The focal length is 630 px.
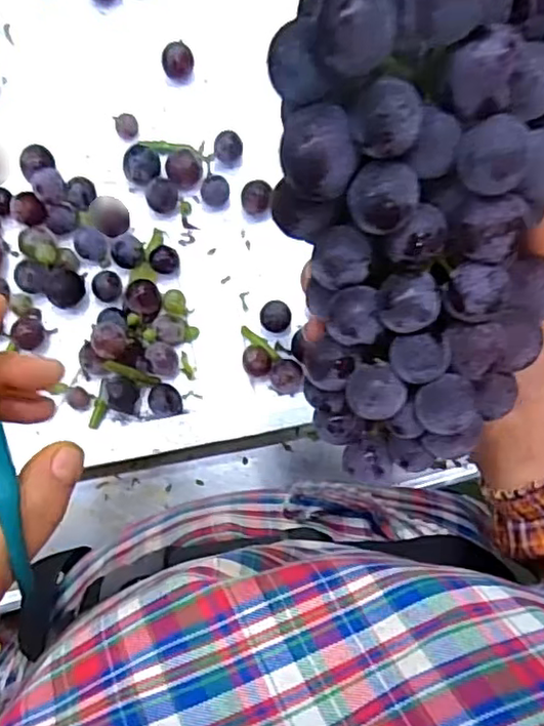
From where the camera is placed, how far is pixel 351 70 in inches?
7.89

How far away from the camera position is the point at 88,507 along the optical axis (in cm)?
47.0

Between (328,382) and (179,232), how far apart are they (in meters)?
0.28

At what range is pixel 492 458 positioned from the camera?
0.31 metres

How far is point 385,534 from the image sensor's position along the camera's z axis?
0.37 metres

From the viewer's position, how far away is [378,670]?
0.20 metres

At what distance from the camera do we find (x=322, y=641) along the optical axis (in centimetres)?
21.2

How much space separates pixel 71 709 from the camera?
0.20 metres

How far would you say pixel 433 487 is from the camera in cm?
47.6

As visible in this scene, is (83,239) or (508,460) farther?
(83,239)

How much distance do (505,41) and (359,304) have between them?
0.09 metres

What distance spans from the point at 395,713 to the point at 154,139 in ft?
1.42

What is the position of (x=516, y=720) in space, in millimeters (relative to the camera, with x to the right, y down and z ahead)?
(73, 107, 170)

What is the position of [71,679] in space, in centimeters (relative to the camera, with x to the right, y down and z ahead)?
(-7.4, 11.7, 21.5)

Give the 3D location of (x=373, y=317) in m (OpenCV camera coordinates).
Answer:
(0.036, -0.013, 0.233)

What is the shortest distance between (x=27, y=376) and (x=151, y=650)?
4.78 inches

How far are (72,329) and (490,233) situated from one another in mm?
337

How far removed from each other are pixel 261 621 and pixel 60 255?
1.107ft

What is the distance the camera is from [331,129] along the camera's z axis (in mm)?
213
